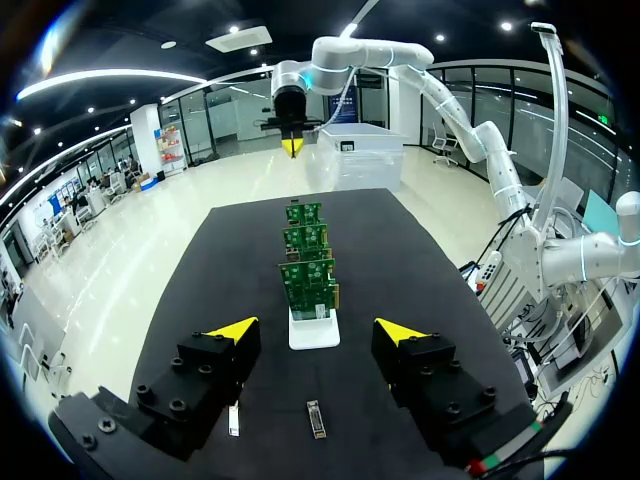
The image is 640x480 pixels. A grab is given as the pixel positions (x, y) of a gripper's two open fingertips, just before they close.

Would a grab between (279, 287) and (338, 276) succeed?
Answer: Yes

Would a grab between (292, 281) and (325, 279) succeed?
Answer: No

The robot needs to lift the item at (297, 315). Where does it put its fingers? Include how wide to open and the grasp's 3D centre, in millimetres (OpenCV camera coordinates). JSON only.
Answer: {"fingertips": [[279, 283], [338, 277]], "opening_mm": 74, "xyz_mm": [-16, 46, 256]}

